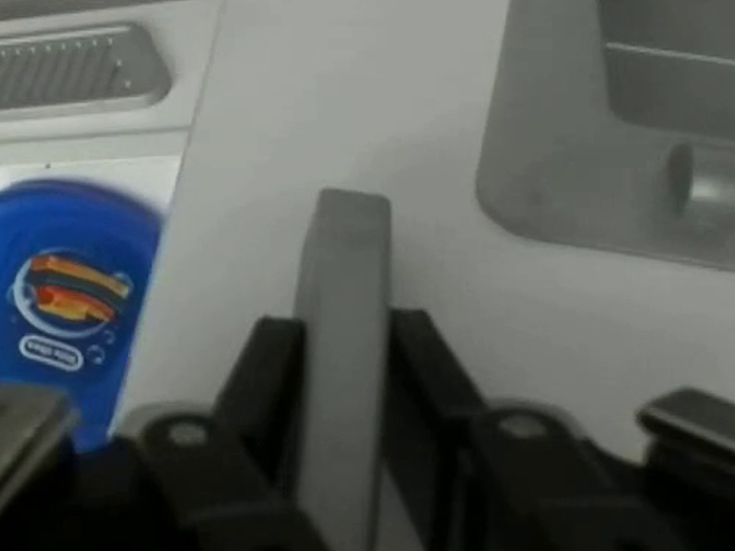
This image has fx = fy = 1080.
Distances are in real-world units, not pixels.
The Euclidean distance from point (8,344) to point (252,171) measures 13 centimeters.
A straight line from point (377,311) to point (473,190) would be 6 centimeters long.
Point (473,190) has a depth from the camera of 21 centimeters.
In camera coordinates, point (252,171) has a depth of 22 centimeters.
Ranking point (8,344) and point (377,311) by depth, the farther comes out as point (8,344).
